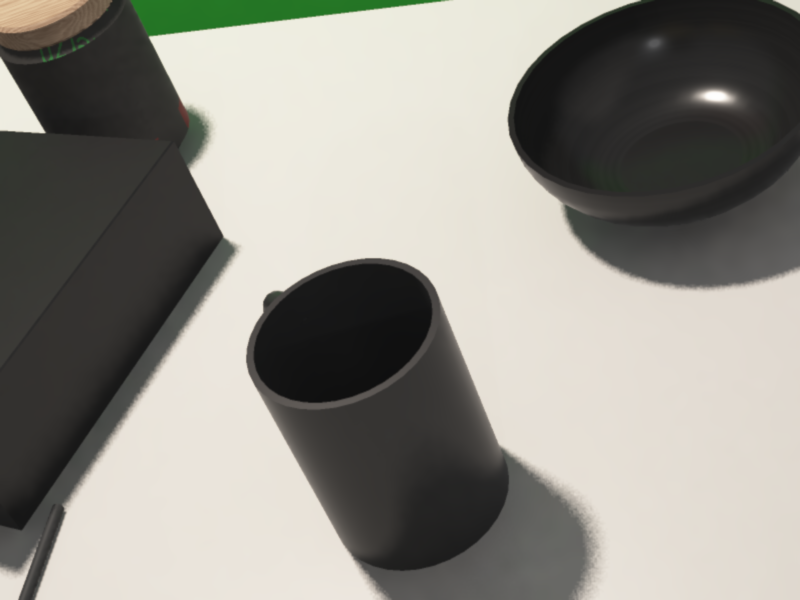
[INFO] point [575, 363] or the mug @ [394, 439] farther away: point [575, 363]
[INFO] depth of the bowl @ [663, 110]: 0.740 m
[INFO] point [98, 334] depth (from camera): 0.707 m
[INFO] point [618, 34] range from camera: 0.740 m
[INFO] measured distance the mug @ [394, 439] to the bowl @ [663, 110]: 0.278 m
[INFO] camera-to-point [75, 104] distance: 0.801 m
